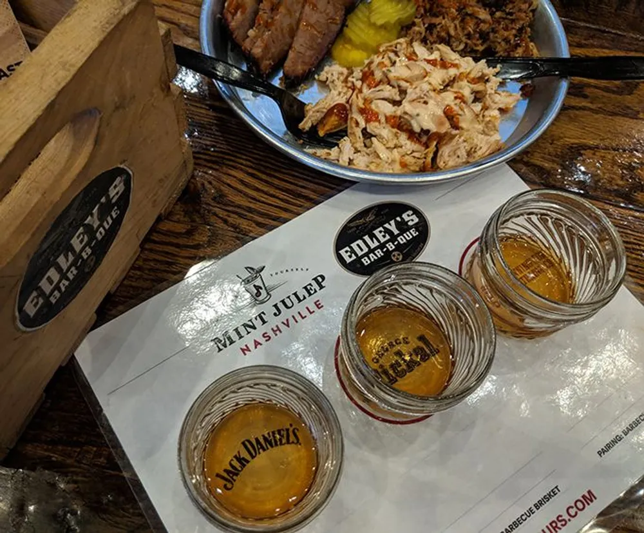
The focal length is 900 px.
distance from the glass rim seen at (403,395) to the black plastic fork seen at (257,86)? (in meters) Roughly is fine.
Approx. 0.19 m
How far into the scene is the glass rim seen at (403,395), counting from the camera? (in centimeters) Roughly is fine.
Approx. 36 cm
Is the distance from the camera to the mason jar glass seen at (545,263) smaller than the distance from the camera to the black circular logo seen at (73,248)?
No
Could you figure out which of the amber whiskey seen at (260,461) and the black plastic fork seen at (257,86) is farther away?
The black plastic fork
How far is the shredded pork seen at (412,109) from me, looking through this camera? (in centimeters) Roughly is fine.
Approx. 45 cm
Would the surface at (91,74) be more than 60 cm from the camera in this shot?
No
